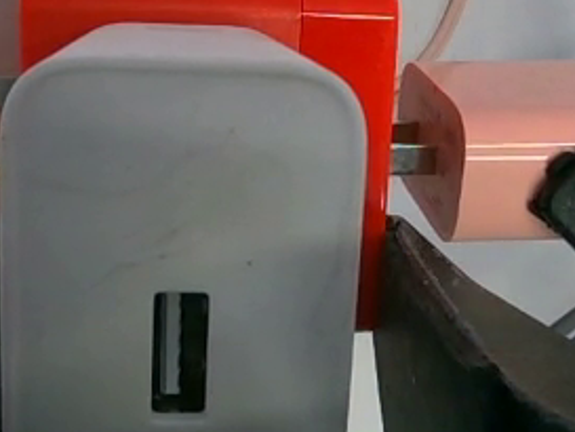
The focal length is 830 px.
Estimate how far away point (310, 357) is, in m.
0.088
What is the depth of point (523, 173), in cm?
14.4
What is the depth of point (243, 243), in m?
0.086
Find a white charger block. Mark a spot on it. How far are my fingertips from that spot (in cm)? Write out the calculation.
Where the fingertips would meet: at (214, 230), depth ≈ 14.9 cm
White charger block: at (182, 169), depth ≈ 8.4 cm
Ahead = object depth - fingertip depth = 8.4 - 14.9 = -6.5 cm
Right of the fingertips ≈ -0.1 cm
Down from the fingertips ≈ -1.4 cm
Total distance = sqrt(ahead^2 + right^2 + down^2) = sqrt((-6.5)^2 + (-0.1)^2 + (-1.4)^2) = 6.6 cm
